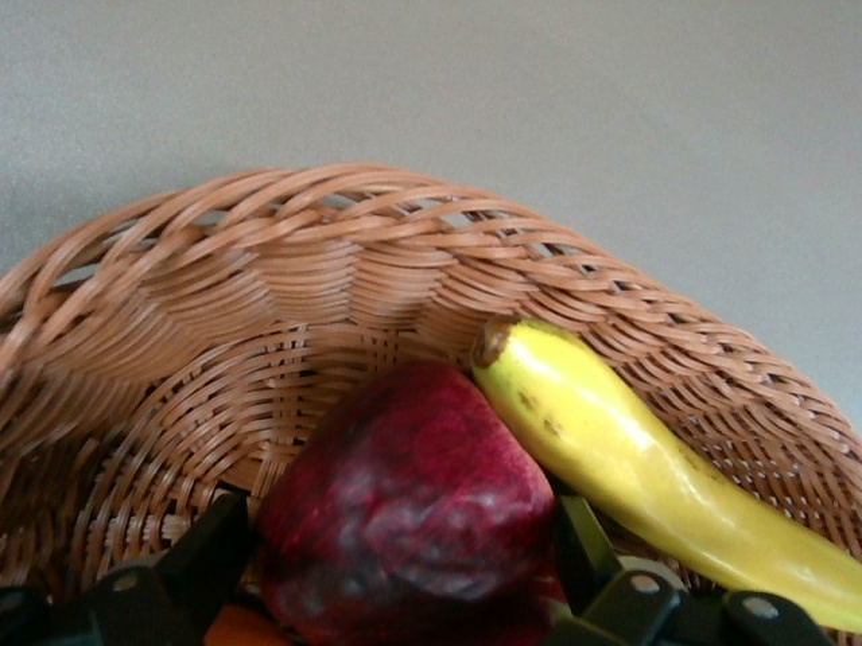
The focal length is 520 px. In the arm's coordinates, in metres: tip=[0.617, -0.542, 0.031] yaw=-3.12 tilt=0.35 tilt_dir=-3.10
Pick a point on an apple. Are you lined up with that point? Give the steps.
Apple: pixel (406, 499)
Going straight down, the gripper lands at: (402, 525)
Gap right in the image ≈ -0.009 m
Gap up in the image ≈ 0.025 m
Image right, in the arm's axes = (cos(yaw), sin(yaw)) = (cos(-3.12), sin(-3.12)) = (-1.000, -0.022)
Image up, in the arm's axes = (-sin(yaw), cos(yaw)) = (0.022, -1.000)
Move = gap right * image right + gap up * image up = -0.009 * (-1.000, -0.022) + 0.025 * (0.022, -1.000) = (0.010, -0.025) m
Target = tip + move = (0.617, -0.542) + (0.010, -0.025) = (0.627, -0.567) m
Distance to move = sqrt(0.010^2 + (-0.025)^2) = 0.027 m
Lined up (within 0.02 m)? 0.027 >= 0.02, so no
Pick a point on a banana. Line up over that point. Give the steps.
Banana: pixel (606, 459)
Going straight down, the gripper lands at: (402, 525)
Gap right in the image ≈ 0.052 m
Gap up in the image ≈ 0.025 m
Image right, in the arm's axes = (cos(yaw), sin(yaw)) = (cos(-3.12), sin(-3.12)) = (-1.000, -0.022)
Image up, in the arm's axes = (-sin(yaw), cos(yaw)) = (0.022, -1.000)
Move = gap right * image right + gap up * image up = 0.052 * (-1.000, -0.022) + 0.025 * (0.022, -1.000) = (-0.051, -0.026) m
Target = tip + move = (0.617, -0.542) + (-0.051, -0.026) = (0.566, -0.568) m
Distance to move = sqrt((-0.051)^2 + (-0.026)^2) = 0.057 m
Already lined up (within 0.02 m)? 0.057 >= 0.02, so no
